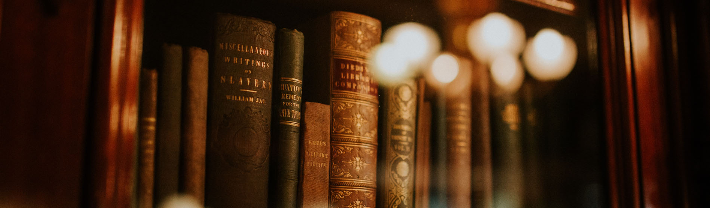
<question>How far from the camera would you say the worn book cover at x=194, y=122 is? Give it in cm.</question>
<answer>approx. 90.8 centimeters</answer>
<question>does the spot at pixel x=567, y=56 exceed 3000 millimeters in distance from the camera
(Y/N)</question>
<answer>N</answer>
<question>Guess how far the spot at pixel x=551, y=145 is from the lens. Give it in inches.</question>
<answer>approx. 45.8 inches</answer>
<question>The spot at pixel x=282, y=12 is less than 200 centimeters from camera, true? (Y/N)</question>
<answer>Y</answer>
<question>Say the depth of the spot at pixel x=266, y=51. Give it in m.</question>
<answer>approx. 0.963 meters</answer>
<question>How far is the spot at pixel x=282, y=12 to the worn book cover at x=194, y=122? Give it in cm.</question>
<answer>approx. 19.5 centimeters</answer>
